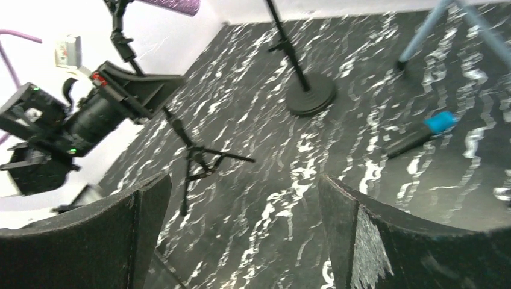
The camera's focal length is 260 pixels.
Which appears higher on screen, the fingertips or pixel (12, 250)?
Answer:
the fingertips
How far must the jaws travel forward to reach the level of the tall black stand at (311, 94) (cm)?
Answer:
34.1 cm
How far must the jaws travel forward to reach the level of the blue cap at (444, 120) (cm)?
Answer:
18.8 cm
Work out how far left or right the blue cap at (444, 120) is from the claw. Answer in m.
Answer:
right 0.287 m
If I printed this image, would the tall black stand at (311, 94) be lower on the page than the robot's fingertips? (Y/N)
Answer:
N
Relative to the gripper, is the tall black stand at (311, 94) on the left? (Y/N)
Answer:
N
